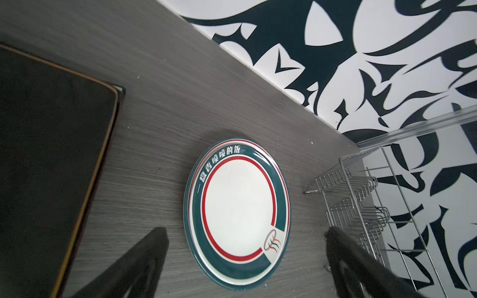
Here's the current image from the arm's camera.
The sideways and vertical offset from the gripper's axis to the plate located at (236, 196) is 0.4 in to the left and 4.0 in down.
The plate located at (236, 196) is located 6.8 in from the end effector's fingertips.
